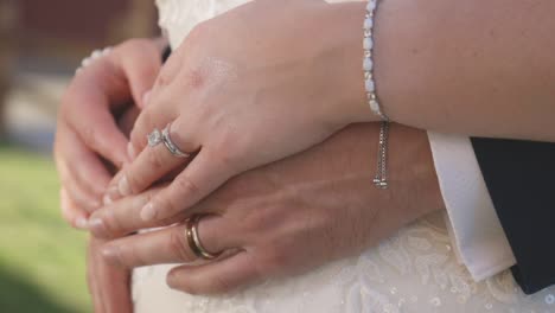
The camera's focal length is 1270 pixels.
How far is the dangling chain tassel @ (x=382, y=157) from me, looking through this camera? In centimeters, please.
67.9
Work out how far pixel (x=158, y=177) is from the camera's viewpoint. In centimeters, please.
74.5
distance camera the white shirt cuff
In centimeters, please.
66.8
